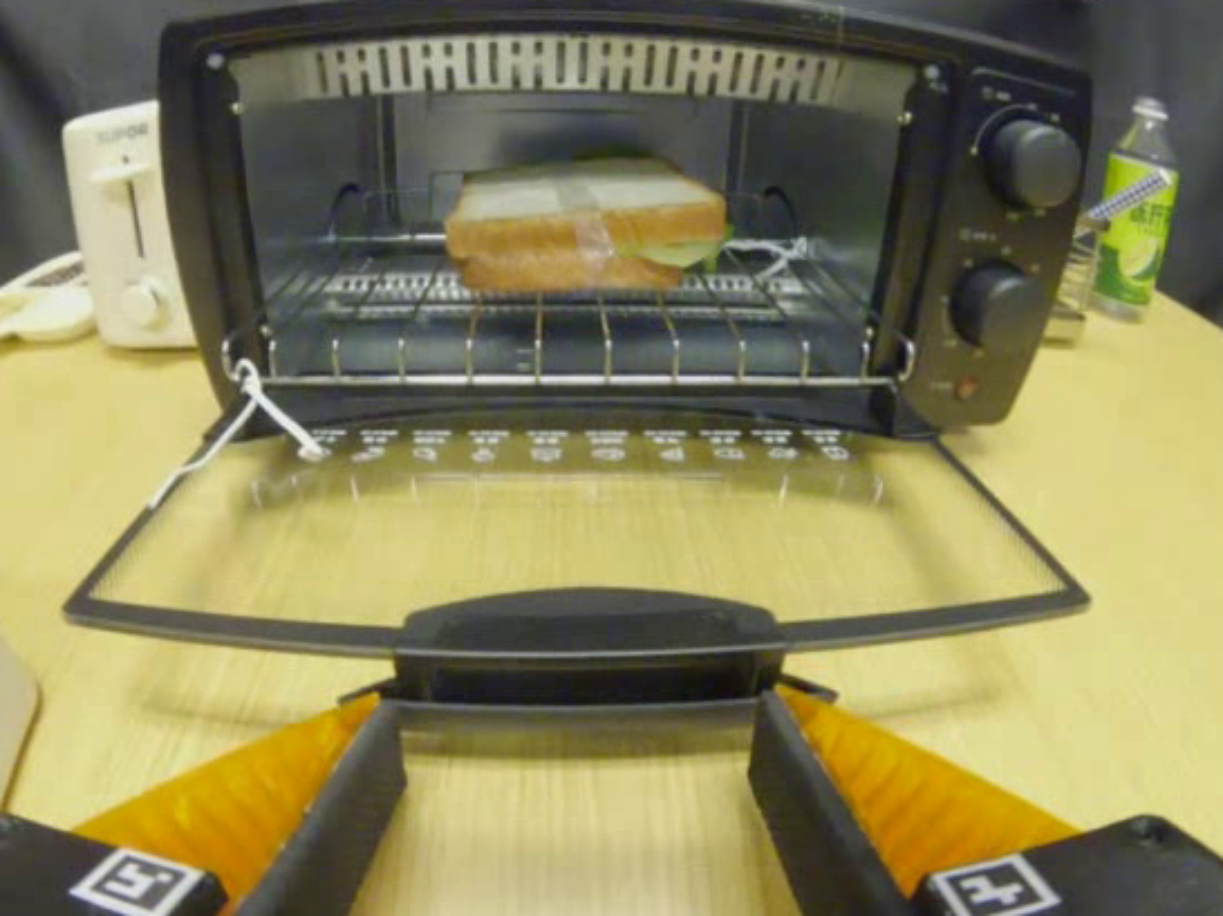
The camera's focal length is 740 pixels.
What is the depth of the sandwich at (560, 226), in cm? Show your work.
Actual size ≈ 10.1 cm
Edge pixels: (446, 230), (724, 221)
Apparent size = √((724 − 446)² + (230 − 221)²) = 278 px
Depth = focal length × actual size / apparent size = 740 × 10.1 / 278 = 26.9 cm
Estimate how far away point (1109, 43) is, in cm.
59.0
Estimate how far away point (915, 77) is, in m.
0.20
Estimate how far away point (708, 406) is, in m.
0.29
